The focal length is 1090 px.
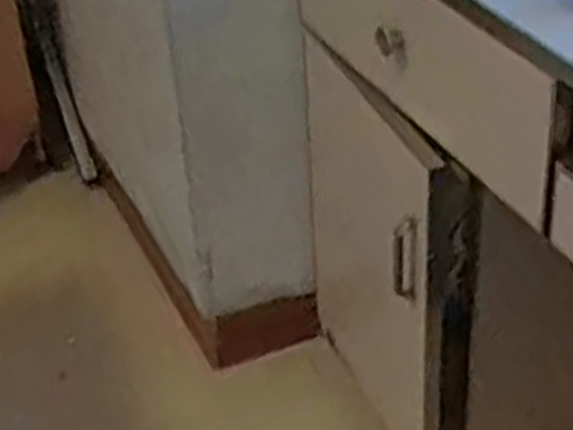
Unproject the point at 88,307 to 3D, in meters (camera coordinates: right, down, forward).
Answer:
(-0.304, 0.141, 1.710)

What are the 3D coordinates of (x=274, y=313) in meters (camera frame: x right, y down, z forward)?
(-0.018, 0.150, 1.665)

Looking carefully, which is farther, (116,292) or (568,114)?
(116,292)

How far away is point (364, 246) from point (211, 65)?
0.348 m

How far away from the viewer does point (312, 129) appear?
5.291 ft

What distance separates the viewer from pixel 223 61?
5.106ft

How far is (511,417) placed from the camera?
4.418 ft

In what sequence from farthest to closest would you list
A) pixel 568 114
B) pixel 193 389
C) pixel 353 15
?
pixel 193 389, pixel 353 15, pixel 568 114

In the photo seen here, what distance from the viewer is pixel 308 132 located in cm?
161.7

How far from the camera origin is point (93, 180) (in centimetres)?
188.4

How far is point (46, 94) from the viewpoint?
70.81 inches

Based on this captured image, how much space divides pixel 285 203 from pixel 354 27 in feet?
1.137

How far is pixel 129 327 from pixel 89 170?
0.353 m

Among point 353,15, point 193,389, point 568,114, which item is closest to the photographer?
point 568,114

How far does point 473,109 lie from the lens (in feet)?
4.889

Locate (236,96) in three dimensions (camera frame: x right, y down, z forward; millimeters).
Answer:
(-74, -176, 1612)

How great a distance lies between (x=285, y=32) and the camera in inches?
60.96

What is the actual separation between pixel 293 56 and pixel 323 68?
0.057 metres

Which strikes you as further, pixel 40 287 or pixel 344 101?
pixel 40 287

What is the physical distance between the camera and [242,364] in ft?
5.386

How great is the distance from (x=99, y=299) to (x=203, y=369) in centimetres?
20.3

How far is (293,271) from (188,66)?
363 mm
